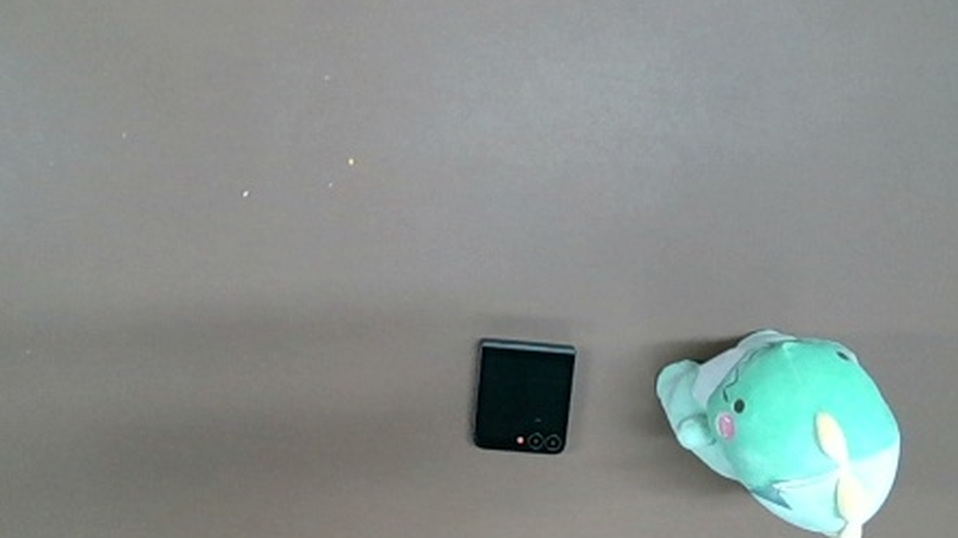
(1) Which is closer to where the photo was taken from, the black phone or the plush toy?
Solution: the plush toy
(2) what is distance between the black phone seen at (524, 377) and the plush toy seen at (782, 412)
Solution: around 21.5 cm
(3) Looking at the picture, what's the actual width of the plush toy?
Solution: around 14.1 cm
(4) What would you say the width of the black phone is?
Solution: around 6.8 cm
